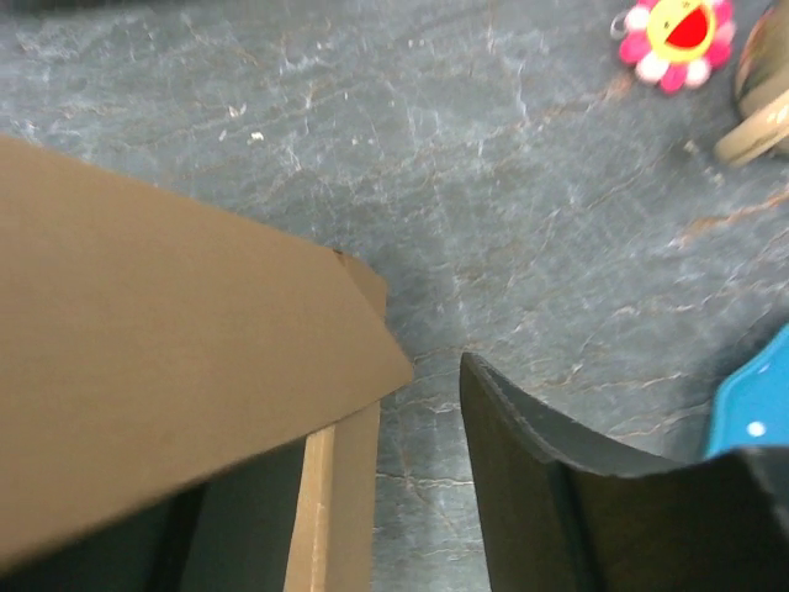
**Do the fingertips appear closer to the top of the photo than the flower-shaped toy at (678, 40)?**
No.

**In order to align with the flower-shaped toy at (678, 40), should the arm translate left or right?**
From what I can see, right.

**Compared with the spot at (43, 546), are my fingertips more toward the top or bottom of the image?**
The fingertips are nearer the top of the image than the spot at (43, 546).

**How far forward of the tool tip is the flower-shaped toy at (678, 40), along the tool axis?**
Close to 0.212 m.

